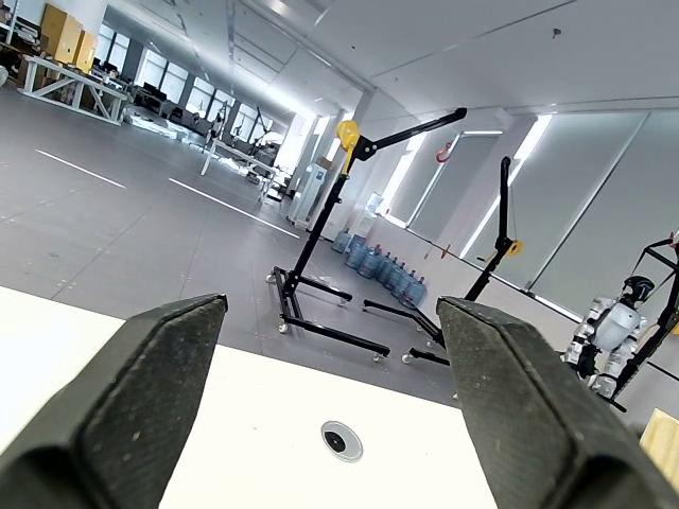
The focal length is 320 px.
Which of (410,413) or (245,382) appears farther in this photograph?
(410,413)

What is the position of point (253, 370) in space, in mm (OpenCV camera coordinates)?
(-115, 124, 430)

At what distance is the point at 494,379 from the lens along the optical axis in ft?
0.23

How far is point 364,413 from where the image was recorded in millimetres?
465

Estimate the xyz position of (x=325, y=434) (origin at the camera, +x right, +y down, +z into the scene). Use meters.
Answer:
(-0.017, 0.189, 0.389)

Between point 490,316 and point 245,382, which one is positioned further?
point 245,382

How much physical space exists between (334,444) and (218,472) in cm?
14.2

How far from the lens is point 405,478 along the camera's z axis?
1.275ft

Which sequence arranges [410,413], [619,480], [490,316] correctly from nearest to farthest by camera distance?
[619,480] < [490,316] < [410,413]

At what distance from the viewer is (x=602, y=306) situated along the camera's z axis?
5.896 ft

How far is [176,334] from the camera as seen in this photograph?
7.3cm

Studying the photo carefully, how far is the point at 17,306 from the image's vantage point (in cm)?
33.8

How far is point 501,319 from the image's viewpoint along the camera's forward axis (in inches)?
2.92

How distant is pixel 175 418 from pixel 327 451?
341 mm

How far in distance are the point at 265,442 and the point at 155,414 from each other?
0.31 metres

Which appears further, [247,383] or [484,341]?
[247,383]

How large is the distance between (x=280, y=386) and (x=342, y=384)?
114mm

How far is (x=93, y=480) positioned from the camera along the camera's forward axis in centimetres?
5.3

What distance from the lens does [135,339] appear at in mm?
65

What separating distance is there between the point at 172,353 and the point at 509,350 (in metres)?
0.07

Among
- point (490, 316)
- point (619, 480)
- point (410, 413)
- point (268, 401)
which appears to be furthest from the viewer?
point (410, 413)

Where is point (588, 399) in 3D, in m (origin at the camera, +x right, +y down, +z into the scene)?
(0.049, 0.024, 0.063)

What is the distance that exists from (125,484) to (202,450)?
281 mm
